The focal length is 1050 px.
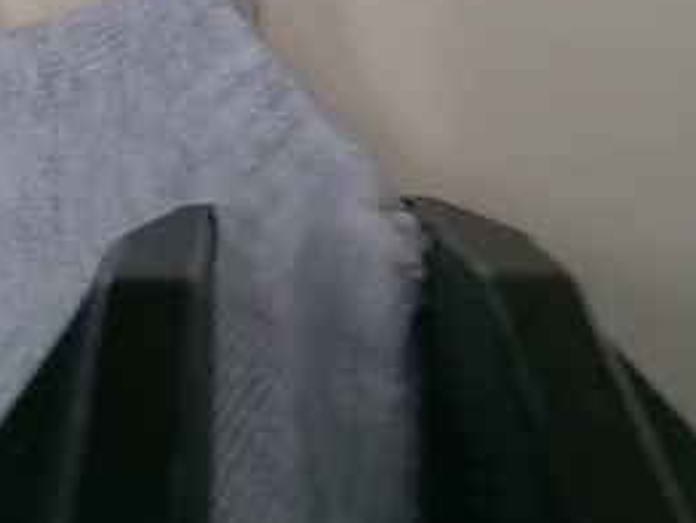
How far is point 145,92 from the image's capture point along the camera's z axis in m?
0.11

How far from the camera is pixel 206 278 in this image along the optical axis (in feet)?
0.24

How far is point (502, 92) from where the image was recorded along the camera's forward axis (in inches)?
4.20

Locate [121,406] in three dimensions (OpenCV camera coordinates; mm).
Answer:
(-14, 9, 66)

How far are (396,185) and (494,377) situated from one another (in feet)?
0.11

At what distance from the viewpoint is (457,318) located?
0.08 meters

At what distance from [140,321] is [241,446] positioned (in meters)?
0.02

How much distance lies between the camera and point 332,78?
110 mm

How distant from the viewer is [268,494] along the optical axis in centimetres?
8.6

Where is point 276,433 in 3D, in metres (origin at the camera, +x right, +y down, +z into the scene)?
(-0.006, 0.014, 0.088)

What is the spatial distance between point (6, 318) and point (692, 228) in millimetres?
66

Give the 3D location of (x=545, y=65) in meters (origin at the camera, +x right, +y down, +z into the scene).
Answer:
(0.019, -0.019, 0.105)

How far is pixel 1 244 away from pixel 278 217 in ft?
0.11

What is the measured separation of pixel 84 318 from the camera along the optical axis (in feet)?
0.24

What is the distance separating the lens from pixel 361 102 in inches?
4.33

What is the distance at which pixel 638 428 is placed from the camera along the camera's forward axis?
0.07 m

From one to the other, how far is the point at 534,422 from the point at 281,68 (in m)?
0.05

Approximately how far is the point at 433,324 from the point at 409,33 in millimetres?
41
